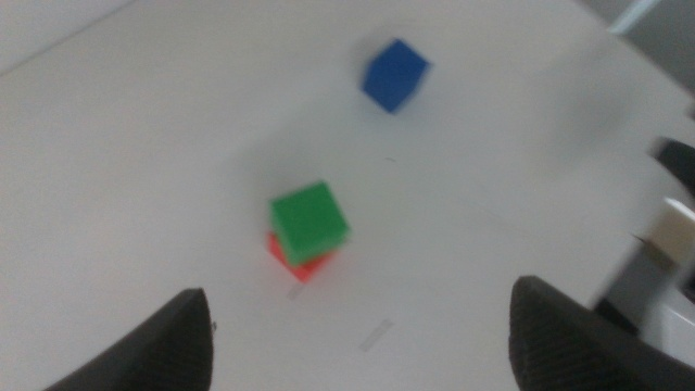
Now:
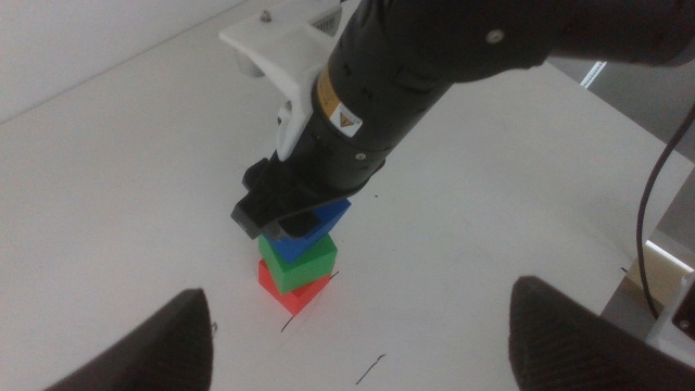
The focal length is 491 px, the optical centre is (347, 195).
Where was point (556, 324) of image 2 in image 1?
on the gripper
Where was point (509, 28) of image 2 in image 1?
moved
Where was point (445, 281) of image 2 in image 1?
[454, 247]
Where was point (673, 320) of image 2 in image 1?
[679, 288]
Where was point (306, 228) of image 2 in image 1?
moved
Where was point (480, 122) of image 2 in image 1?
[495, 72]
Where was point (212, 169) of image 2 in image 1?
[213, 129]
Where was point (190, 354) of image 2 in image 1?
on the gripper
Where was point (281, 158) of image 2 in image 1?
moved
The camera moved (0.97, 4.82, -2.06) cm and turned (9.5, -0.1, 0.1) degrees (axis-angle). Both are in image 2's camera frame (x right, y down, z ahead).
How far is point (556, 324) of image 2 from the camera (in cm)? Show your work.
Match in image 1: it moves with the camera, so can't triangulate
Depth ≈ 9.5 cm
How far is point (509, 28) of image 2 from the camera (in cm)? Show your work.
Match in image 1: it moved, so can't triangulate
Depth ≈ 18.3 cm
